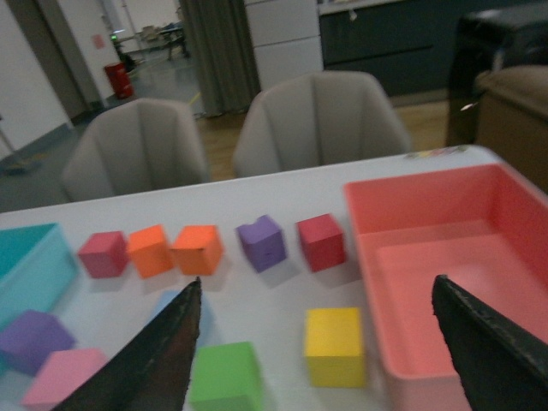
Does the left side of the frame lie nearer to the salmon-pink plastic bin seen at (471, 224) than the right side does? no
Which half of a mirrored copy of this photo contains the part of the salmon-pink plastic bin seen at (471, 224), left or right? left
